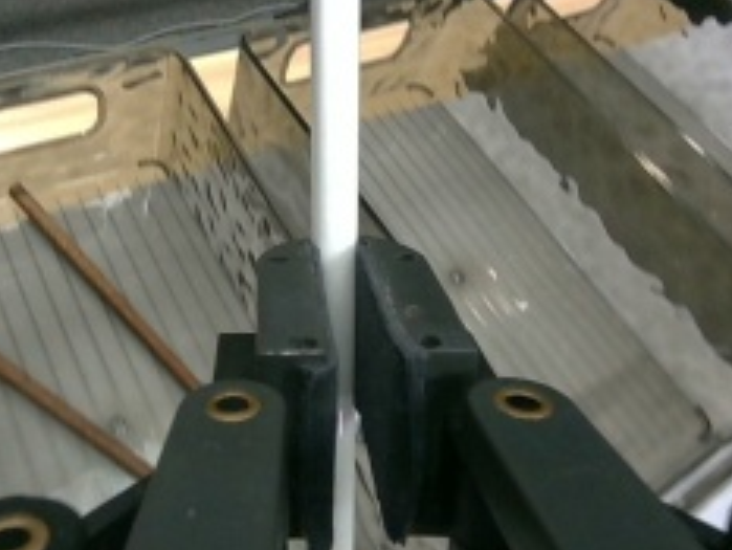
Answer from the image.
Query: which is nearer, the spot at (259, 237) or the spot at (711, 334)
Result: the spot at (259, 237)
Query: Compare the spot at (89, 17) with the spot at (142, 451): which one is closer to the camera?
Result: the spot at (142, 451)
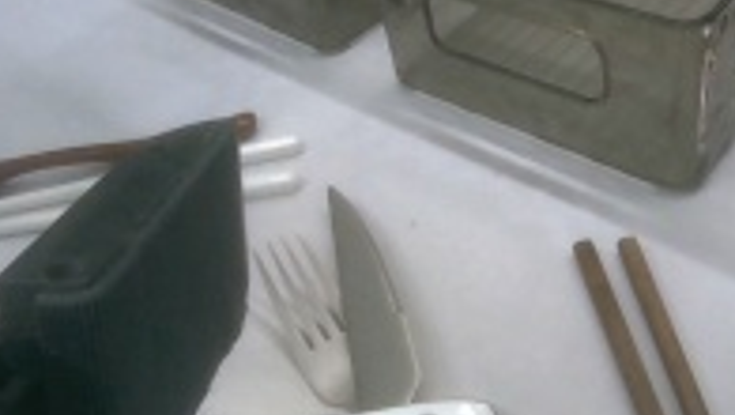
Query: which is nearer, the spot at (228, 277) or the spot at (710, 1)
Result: the spot at (228, 277)
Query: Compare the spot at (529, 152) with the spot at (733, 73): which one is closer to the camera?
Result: the spot at (733, 73)
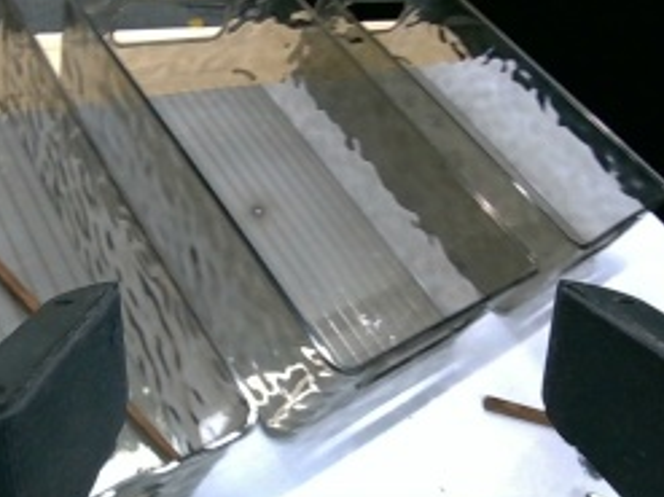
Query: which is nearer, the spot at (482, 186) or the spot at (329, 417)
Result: the spot at (329, 417)
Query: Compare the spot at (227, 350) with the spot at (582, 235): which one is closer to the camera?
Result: the spot at (227, 350)
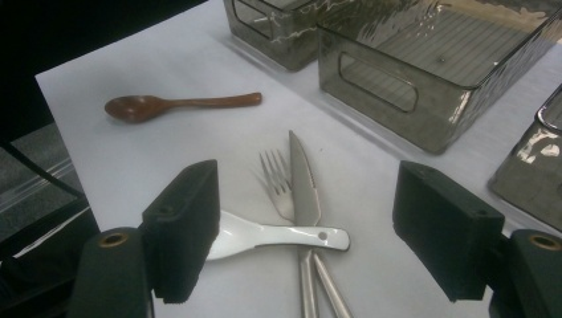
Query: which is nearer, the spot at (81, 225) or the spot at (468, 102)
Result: the spot at (468, 102)
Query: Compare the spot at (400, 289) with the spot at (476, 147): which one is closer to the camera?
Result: the spot at (400, 289)
